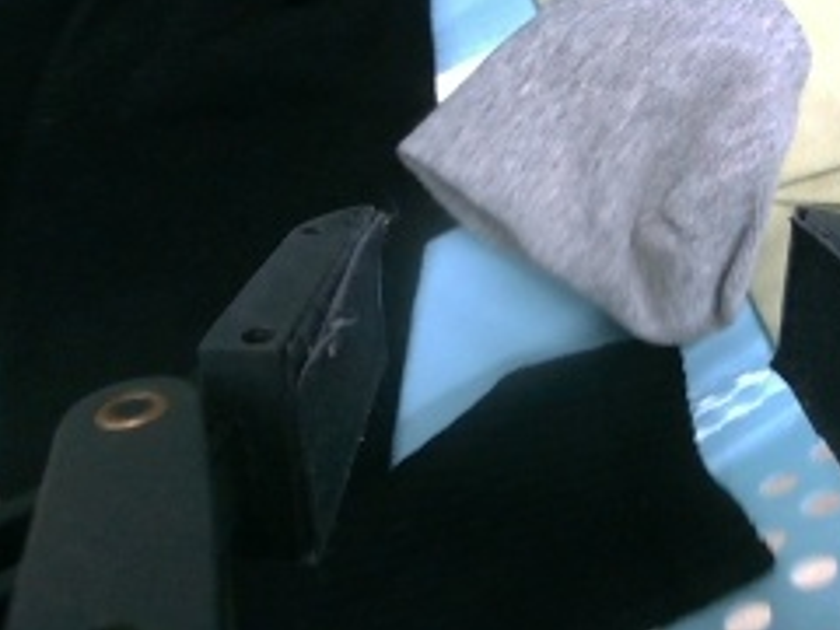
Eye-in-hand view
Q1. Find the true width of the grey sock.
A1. Approx. 7.7cm.

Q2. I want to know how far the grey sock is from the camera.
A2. Approx. 16.2cm.

